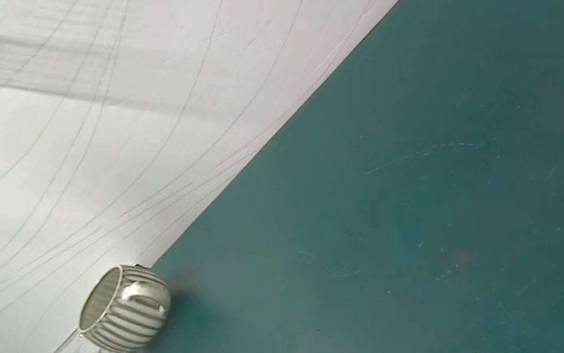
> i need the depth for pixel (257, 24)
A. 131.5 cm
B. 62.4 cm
B
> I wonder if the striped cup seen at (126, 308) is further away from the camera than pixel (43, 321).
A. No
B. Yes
A
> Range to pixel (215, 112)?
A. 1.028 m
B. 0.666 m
B
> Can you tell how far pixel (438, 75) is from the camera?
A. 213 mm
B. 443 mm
B
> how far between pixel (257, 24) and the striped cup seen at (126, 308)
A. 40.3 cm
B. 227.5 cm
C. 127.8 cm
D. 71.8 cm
A
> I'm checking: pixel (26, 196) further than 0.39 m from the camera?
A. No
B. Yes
B
